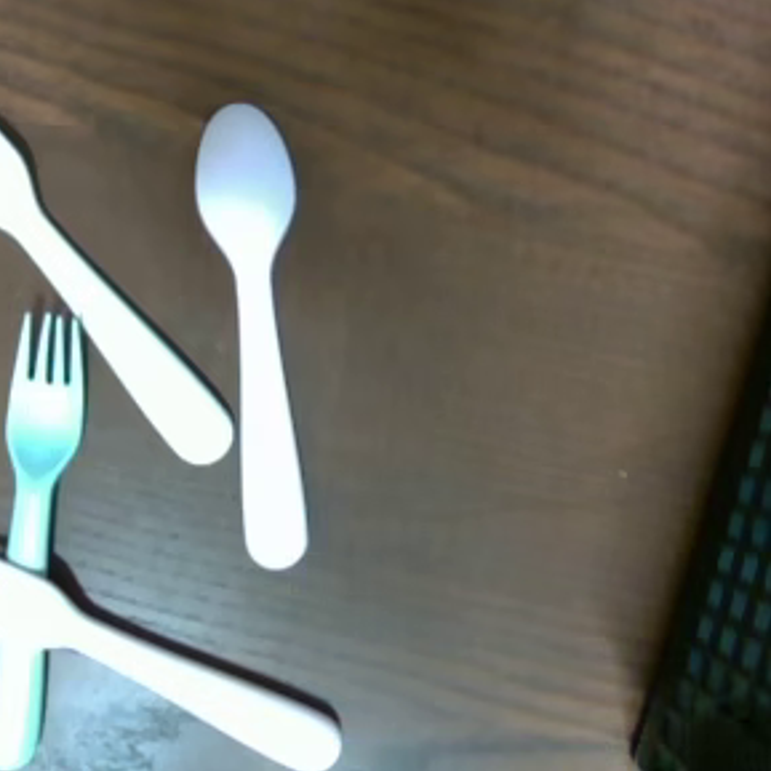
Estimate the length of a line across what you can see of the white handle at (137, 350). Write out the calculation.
Actual size ≈ 10.3 cm
Edge pixels: (36, 220), (220, 456)
Size in the image = √((220 − 36)² + (456 − 220)²) = 299 px
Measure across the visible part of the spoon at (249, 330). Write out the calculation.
Actual size ≈ 15.8 cm
Edge pixels: (242, 104), (257, 560)
Size in the image = √((257 − 242)² + (560 − 104)²) = 456 px
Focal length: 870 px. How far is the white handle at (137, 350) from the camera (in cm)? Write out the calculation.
Distance from the camera = focal length × actual size / size in the image = 870 × 10.3 / 299 = 30.0 cm
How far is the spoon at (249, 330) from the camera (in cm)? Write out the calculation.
Distance from the camera = focal length × actual size / size in the image = 870 × 15.8 / 456 = 30.1 cm
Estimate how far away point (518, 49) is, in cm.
30.2
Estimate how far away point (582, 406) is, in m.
0.311
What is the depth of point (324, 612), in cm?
31.3
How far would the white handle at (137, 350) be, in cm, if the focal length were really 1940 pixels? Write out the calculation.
Distance from the camera = focal length × actual size / size in the image = 1940 × 10.3 / 299 = 66.8 cm
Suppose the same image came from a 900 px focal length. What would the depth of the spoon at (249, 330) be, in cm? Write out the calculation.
Distance from the camera = focal length × actual size / size in the image = 900 × 15.8 / 456 = 31.2 cm
